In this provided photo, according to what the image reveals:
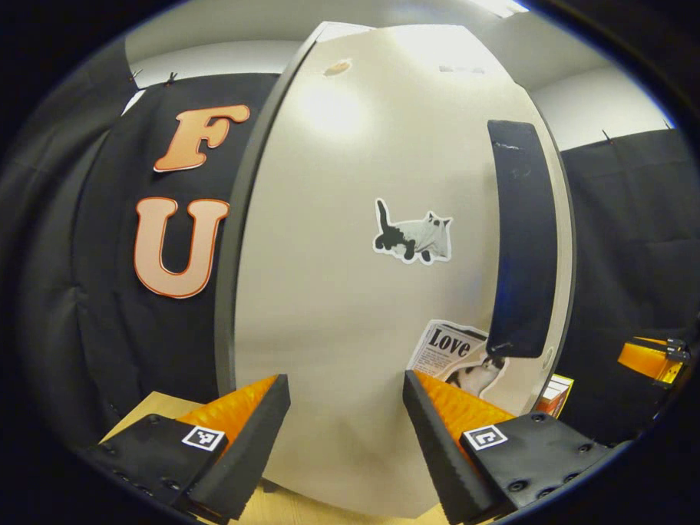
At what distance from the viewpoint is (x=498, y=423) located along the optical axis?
2.67 inches

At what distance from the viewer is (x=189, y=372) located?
55.9cm

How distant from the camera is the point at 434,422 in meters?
0.084

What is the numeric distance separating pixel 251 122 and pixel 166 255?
0.545 m

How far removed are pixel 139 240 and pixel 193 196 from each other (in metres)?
0.223

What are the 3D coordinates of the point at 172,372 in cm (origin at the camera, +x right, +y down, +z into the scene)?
(-55.3, 39.0, 54.1)

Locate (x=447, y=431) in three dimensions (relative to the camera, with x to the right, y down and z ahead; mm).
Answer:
(42, 81, 74)

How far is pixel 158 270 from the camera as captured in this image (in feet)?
1.737

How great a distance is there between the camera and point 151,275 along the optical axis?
0.523m

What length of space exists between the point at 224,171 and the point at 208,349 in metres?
0.584

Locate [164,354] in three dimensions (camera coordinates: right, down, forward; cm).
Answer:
(-56.3, 31.9, 53.7)

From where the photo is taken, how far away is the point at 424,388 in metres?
0.123

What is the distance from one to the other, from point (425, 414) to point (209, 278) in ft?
2.095

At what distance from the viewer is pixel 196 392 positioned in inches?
22.07

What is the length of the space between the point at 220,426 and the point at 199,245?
61.7 cm

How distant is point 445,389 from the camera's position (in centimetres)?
11.8

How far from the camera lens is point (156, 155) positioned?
51.9 centimetres

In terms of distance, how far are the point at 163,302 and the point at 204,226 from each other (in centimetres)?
27.3
